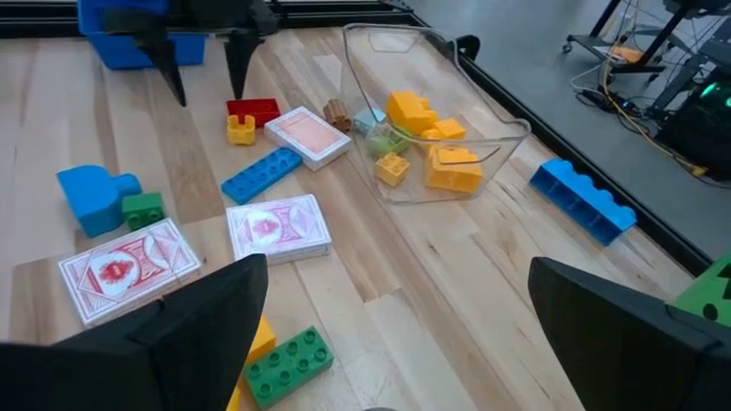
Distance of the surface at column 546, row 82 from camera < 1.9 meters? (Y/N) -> N
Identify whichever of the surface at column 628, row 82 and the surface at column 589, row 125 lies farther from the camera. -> surface at column 628, row 82
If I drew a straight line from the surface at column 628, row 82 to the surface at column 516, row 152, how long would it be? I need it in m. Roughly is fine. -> 3.3
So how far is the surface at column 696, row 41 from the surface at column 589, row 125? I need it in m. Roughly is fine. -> 1.5
